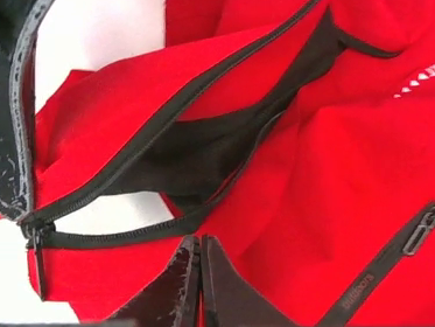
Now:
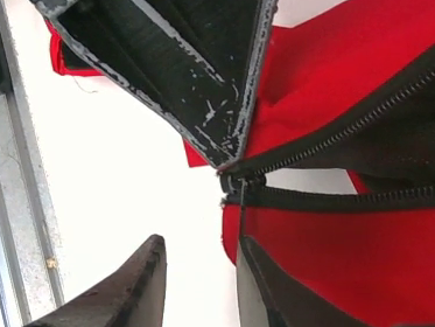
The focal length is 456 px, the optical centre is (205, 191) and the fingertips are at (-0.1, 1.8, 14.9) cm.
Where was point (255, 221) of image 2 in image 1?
[53, 260]
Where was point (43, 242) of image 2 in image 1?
out of view
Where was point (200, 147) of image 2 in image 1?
out of view
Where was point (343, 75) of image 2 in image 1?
[96, 136]
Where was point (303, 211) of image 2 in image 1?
[87, 249]
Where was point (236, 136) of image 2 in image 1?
[22, 195]
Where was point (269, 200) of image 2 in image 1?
[60, 242]
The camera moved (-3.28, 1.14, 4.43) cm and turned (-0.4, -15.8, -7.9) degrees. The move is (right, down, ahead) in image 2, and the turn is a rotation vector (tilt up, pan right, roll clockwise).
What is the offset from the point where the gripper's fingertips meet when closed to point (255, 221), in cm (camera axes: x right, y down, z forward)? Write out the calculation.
Same point in image 1: (53, 260)
Lens distortion: small
With the camera's turn undone = (53, 260) rotated by (0.4, 15.8, 7.9) degrees = (176, 241)
Disparity in x = 176 − 255 = -79 px
Pixels from centre = 176 − 205 = -29 px
Depth = (focal length × move right − pixels from centre × move ahead) / disparity = (456 × (-3.28) − (-29) × 4.43) / (-79) = (-1495.68 − (-128.47)) / (-79) = -1367.21 / (-79) = 17.3 cm
Right of the camera = (x − centre x) × depth / focal length = (255 − 205) × 17.3 / 456 = 1.9 cm
Down from the camera = (y − centre y) × depth / focal length = (221 − 191) × 17.3 / 456 = 1.1 cm
From the fingertips = (right, down, depth) − fingertips = (1.9, 1.1, 17.3) − (-0.1, 1.8, 14.9) = (2.0, -0.7, 2.4) cm
Between the fingers? no
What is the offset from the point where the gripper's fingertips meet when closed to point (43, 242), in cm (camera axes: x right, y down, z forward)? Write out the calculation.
Same point in image 1: out of view, so can't triangulate
Estimated depth ≈ 33.7 cm
Right of the camera = (x − centre x) × depth / focal length = (43 − 205) × 33.7 / 456 = -12.0 cm
Down from the camera = (y − centre y) × depth / focal length = (242 − 191) × 33.7 / 456 = 3.8 cm
From the fingertips = (right, down, depth) − fingertips = (-12.0, 3.8, 33.7) − (-0.1, 1.8, 14.9) = (-11.9, 2.0, 18.8) cm
Between the fingers? no
